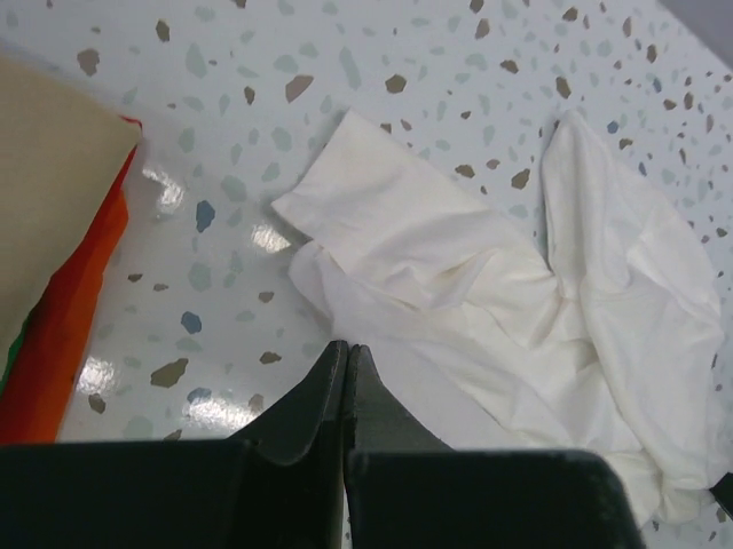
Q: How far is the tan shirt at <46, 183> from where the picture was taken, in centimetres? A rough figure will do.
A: About 19 centimetres.
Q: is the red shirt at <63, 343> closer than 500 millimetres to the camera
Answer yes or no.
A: Yes.
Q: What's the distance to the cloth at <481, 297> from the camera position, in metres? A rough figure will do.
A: About 0.37 metres.
